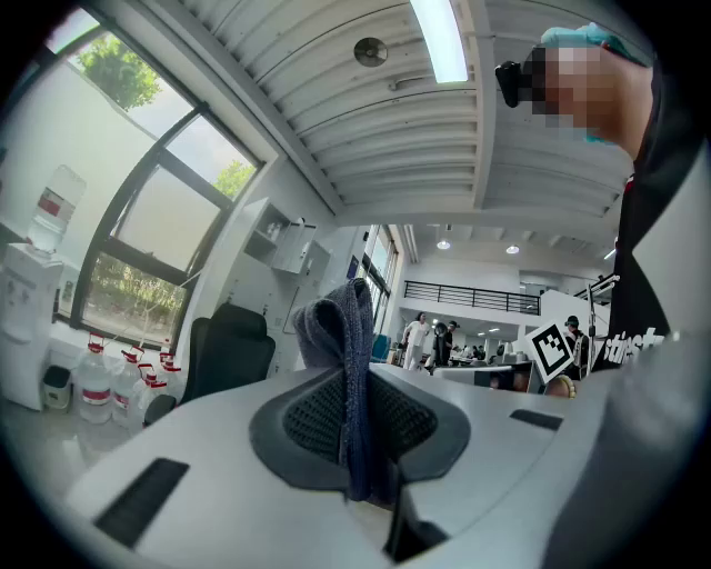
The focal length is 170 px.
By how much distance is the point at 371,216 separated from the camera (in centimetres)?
235.2

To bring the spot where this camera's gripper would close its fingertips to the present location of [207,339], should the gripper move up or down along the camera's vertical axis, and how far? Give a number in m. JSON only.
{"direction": "down", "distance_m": 0.290}

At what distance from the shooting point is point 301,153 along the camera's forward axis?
1.697m

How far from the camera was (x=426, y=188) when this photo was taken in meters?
1.920

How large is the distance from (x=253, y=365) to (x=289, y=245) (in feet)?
3.029

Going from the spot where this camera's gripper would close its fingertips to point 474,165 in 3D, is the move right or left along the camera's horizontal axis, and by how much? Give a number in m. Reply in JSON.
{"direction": "right", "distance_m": 1.289}

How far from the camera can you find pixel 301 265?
48.23 inches

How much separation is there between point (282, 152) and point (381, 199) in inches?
57.67

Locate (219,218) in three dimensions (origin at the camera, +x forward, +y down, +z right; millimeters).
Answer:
(1398, -651, -1374)

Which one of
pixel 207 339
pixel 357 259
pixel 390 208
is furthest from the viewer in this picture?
pixel 357 259

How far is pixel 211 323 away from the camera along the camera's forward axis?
0.816m

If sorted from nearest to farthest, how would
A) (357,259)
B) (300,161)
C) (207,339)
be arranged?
(207,339)
(300,161)
(357,259)

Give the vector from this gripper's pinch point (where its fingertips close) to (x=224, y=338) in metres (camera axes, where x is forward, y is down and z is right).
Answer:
(0.761, 0.298, -0.809)

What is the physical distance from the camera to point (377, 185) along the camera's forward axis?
82.79 inches

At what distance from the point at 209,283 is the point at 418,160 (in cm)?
233.2

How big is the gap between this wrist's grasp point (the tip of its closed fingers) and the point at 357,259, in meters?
3.482

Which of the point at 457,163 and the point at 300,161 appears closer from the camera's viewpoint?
the point at 457,163

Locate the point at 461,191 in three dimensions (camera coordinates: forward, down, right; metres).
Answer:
(1.747, -1.125, 1.336)

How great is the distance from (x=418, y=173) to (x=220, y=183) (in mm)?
2224

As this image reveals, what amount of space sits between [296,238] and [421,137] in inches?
63.23

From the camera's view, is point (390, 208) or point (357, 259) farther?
point (357, 259)

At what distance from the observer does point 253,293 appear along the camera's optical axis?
3.711 feet

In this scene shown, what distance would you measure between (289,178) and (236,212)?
0.790 m

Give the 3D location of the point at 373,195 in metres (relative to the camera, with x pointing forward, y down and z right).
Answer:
(2.306, -1.276, 0.289)

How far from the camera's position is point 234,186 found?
1.490 meters

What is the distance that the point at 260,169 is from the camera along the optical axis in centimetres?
163.3

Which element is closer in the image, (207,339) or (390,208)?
(207,339)
